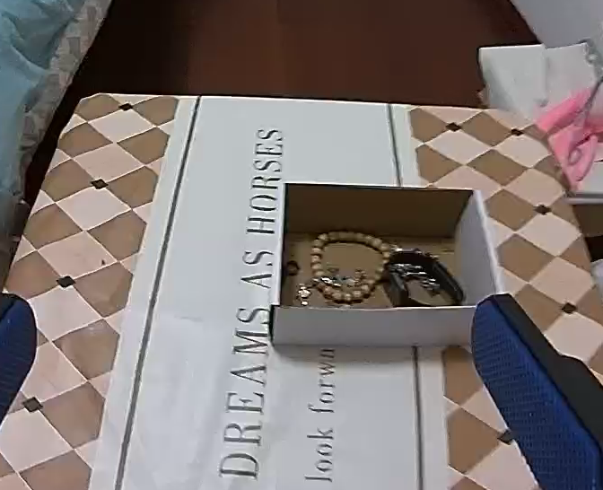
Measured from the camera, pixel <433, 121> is 63.2 cm away.
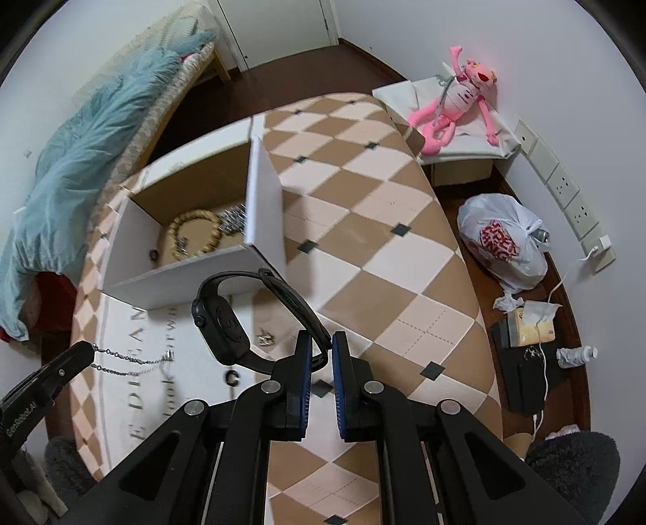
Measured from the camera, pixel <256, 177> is 17.1 cm away.
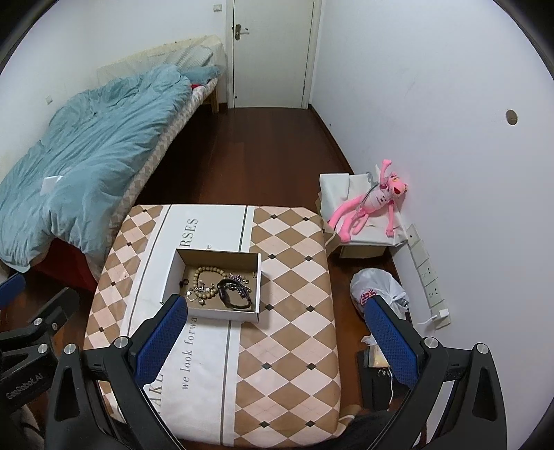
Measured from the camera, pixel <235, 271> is 45.9 cm away.
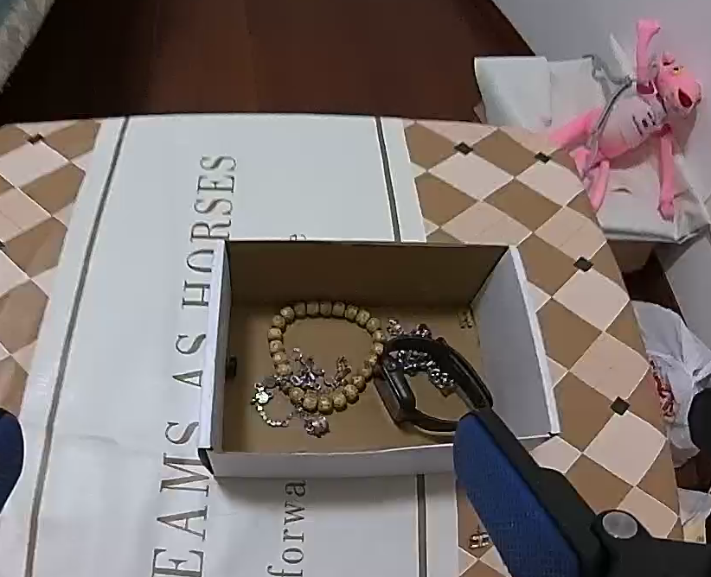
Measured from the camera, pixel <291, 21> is 134.2 cm away.
